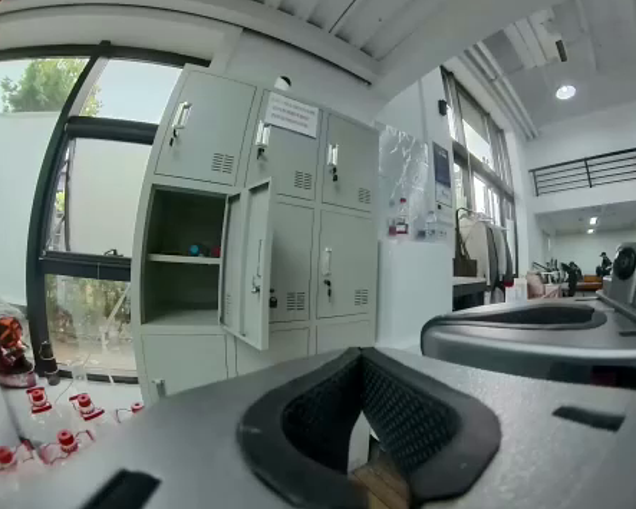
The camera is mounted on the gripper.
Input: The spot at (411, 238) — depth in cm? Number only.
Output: 105.6
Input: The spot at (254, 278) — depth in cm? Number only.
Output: 52.6
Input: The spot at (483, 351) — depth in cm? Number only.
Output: 6.7
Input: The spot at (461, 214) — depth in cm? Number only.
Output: 226.4
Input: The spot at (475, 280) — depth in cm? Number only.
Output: 150.1
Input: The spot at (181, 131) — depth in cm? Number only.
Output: 62.2
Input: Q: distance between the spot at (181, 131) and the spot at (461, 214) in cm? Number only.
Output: 275.8
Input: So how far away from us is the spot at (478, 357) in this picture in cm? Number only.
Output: 6.8
